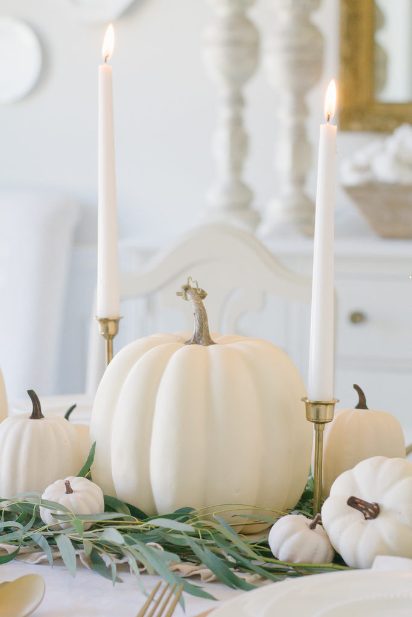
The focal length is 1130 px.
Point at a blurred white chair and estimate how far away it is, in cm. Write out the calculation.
Position in the image: (225, 287)
Endpoints: (95, 313), (310, 284)
Size in the image = sqrt((310 - 95)^2 + (313 - 284)^2) = 217 px
Actual size ≈ 41.0 cm
Distance from the camera = focal length * actual size / size in the image = 1130 * 41.0 / 217 = 213.5 cm
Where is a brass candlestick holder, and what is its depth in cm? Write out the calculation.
Position in the image: (319, 422)
Endpoints: (314, 514), (320, 401)
Size in the image = sqrt((320 - 314)^2 + (514 - 401)^2) = 113 px
Actual size ≈ 10.2 cm
Distance from the camera = focal length * actual size / size in the image = 1130 * 10.2 / 113 = 102.0 cm
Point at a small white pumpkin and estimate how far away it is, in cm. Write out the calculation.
Position in the image: (359, 439)
Endpoints: (312, 467), (393, 416)
Size in the image = sqrt((393 - 312)^2 + (467 - 416)^2) = 96 px
Actual size ≈ 9.5 cm
Distance from the camera = focal length * actual size / size in the image = 1130 * 9.5 / 96 = 111.8 cm
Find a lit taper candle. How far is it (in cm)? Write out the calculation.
Position in the image: (323, 265)
Endpoints: (320, 399), (332, 80)
Size in the image = sqrt((332 - 320)^2 + (399 - 80)^2) = 319 px
Actual size ≈ 28.6 cm
Distance from the camera = focal length * actual size / size in the image = 1130 * 28.6 / 319 = 101.3 cm
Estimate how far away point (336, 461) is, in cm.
110.0
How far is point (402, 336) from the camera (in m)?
2.71
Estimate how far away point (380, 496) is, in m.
0.96
